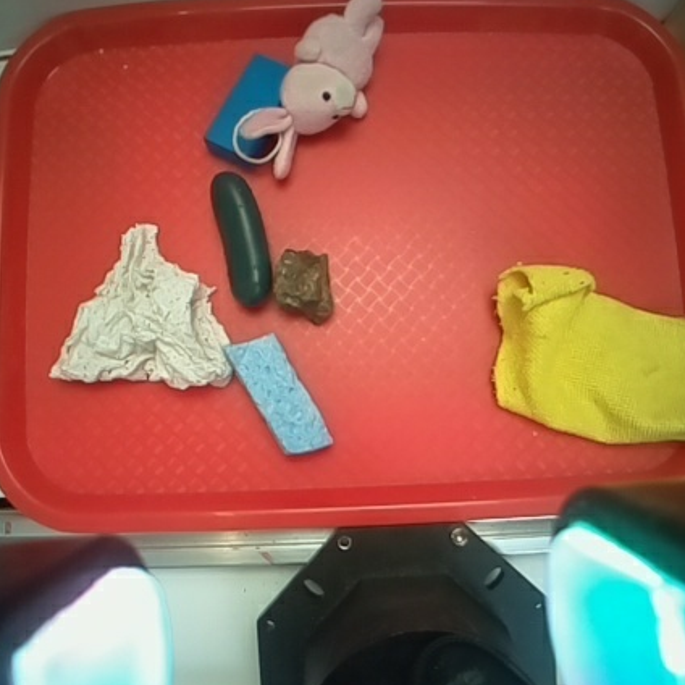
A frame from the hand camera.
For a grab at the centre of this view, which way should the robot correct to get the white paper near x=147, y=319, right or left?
Left
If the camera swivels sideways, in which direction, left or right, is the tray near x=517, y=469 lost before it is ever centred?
Left
